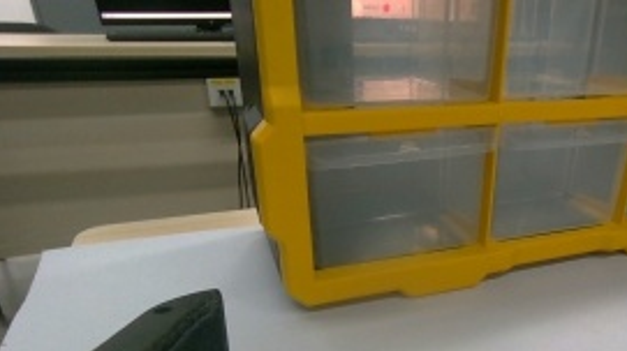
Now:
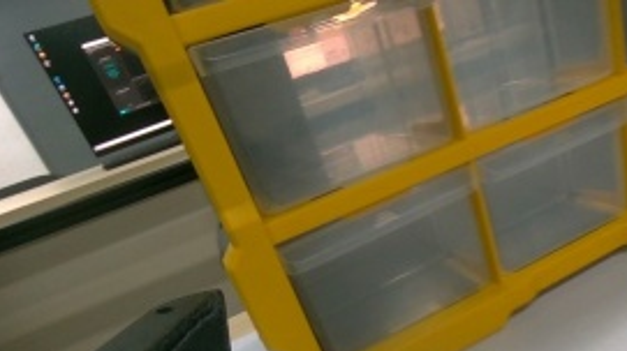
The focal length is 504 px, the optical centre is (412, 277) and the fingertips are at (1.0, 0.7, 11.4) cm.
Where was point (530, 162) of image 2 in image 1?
[547, 145]
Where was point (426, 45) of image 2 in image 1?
[491, 23]
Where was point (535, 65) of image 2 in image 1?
[572, 72]
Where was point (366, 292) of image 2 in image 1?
[361, 219]
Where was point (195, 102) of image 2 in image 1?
out of view
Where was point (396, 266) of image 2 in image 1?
[393, 206]
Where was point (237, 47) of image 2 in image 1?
out of view
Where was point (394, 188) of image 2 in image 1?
[423, 123]
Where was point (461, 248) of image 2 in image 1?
[457, 207]
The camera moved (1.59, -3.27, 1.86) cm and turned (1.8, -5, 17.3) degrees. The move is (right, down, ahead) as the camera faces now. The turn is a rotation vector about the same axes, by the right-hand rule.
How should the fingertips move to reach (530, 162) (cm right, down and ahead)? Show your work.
Same point in image 1: (547, 145)
Lens distortion: small
Corrected for the turn = (547, 145) rotated by (-1.8, 5, -17.3) degrees = (549, 117)
Shift in y = 117 - 162 = -45 px
Pixels from centre = 117 - 277 = -160 px
Depth = (focal length * move down - pixels from centre * move ahead) / shift = (504 * (-3.27) - (-160) * 1.86) / (-45) = (-1648.08 - (-297.6)) / (-45) = -1350.48 / (-45) = 30.0 cm
Right of the camera = (x - centre x) * depth / focal length = (530 - 412) * 30.0 / 504 = 7.0 cm
Down from the camera = (y - centre y) * depth / focal length = (162 - 277) * 30.0 / 504 = -6.8 cm
From the fingertips = (right, down, depth) - fingertips = (7.0, -6.8, 30.0) - (1.0, 0.7, 11.4) = (6.0, -7.5, 18.6) cm
Between the fingers? no
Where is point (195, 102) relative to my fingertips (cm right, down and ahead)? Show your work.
Same point in image 1: out of view, so can't triangulate
Estimated depth: about 21.1 cm
Right of the camera = (x - centre x) * depth / focal length = (195 - 412) * 21.1 / 504 = -9.1 cm
Down from the camera = (y - centre y) * depth / focal length = (102 - 277) * 21.1 / 504 = -7.3 cm
From the fingertips = (right, down, depth) - fingertips = (-9.1, -7.3, 21.1) - (1.0, 0.7, 11.4) = (-10.1, -8.0, 9.7) cm
Between the fingers? no
